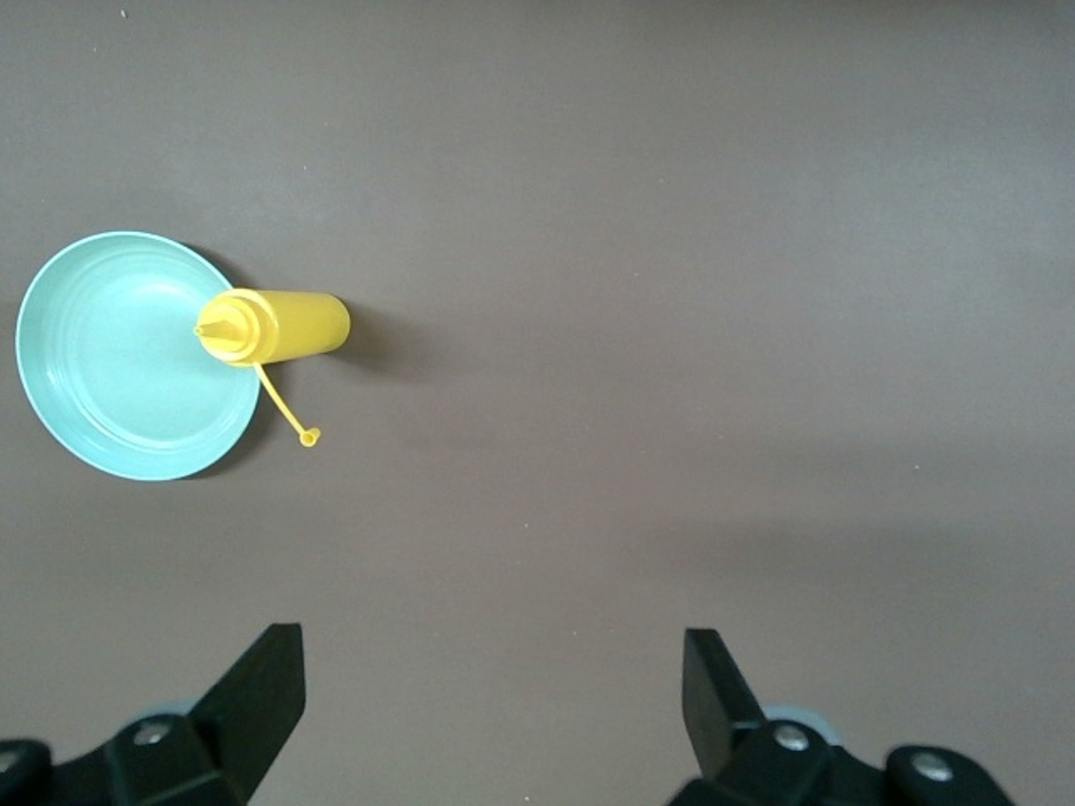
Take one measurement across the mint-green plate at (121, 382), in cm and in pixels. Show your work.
Physical size ~ 19.6 cm
Edges: (98, 236), (167, 477)
Size in pixels = sqrt((167 - 98)**2 + (477 - 236)**2) = 251 px
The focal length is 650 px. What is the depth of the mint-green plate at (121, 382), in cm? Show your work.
Distance from the camera = focal length * physical size / size in pixels = 650 * 19.6 / 251 = 50.8 cm
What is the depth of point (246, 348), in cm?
38.2
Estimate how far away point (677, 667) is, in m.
0.560
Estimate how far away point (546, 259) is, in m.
0.509
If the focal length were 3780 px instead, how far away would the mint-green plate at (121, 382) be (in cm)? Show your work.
Distance from the camera = focal length * physical size / size in pixels = 3780 * 19.6 / 251 = 295.2 cm
